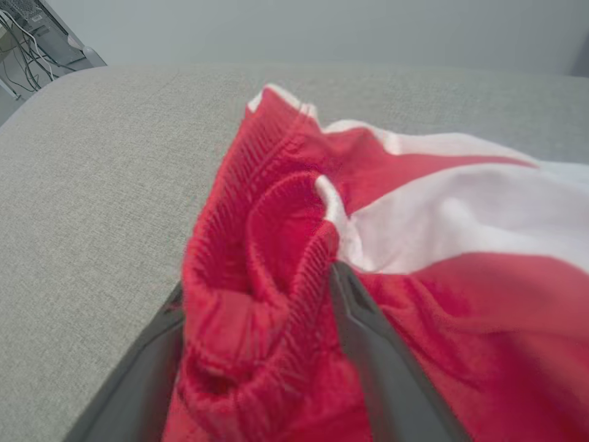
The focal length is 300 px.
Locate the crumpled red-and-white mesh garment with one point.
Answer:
[424,320]

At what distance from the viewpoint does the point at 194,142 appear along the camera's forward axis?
22.9 cm

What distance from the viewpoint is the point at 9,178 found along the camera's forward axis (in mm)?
277

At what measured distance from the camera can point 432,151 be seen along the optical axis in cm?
14.9

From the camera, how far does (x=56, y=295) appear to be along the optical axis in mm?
173

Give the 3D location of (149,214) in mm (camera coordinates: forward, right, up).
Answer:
(193, -97, 4)

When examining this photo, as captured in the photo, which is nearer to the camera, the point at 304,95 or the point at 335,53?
the point at 304,95

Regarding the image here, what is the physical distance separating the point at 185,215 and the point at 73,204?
0.366ft

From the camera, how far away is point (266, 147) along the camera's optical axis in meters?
0.126

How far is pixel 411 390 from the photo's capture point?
0.063 m

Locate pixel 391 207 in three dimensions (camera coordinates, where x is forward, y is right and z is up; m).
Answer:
(0.131, 0.040, 0.006)

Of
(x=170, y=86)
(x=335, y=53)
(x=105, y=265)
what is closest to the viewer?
(x=105, y=265)

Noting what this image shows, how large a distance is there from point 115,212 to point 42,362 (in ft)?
0.329

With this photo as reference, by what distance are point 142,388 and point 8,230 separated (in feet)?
0.879

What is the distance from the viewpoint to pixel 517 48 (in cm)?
37.2

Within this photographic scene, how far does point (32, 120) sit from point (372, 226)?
44.5cm

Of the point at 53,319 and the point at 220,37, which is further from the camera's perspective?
the point at 220,37

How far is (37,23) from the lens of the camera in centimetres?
94.6
